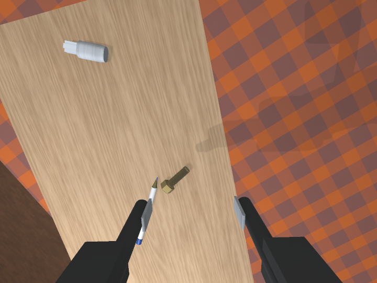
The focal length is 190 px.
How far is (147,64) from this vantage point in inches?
8.56

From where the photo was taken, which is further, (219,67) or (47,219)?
(47,219)

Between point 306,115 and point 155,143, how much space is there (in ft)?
0.626

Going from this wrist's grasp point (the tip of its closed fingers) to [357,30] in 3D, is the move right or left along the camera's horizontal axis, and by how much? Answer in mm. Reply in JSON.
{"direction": "right", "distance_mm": 186}

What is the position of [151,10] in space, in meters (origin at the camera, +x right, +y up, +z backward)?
(-0.042, 0.145, -0.206)

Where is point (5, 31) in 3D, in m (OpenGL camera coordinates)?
(-0.209, 0.126, -0.212)

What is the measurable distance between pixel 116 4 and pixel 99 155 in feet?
0.581

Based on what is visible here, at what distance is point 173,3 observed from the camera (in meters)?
0.204

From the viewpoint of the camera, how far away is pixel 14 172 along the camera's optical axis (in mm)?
250

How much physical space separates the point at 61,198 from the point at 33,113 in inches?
4.66

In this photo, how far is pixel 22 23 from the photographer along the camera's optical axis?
210 millimetres

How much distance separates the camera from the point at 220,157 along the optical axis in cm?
24.1

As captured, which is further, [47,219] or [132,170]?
[47,219]

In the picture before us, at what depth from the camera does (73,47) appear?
0.204 meters

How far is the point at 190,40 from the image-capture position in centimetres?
21.2

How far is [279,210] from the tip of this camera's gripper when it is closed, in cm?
16.9

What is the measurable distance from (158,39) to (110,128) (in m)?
0.122

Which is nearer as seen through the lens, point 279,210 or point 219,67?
point 219,67

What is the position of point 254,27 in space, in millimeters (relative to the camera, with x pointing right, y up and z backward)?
(74, 128, -208)

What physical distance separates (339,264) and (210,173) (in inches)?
9.49

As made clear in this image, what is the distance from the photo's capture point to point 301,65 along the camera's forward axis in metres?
0.216

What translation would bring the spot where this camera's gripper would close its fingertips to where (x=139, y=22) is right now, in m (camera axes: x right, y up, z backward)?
(-0.059, 0.183, -0.059)

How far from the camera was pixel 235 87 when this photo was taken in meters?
0.222

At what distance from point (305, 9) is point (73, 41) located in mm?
264

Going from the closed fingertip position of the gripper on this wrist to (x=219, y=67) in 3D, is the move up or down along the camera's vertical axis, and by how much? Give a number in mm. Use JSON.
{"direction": "up", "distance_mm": 137}
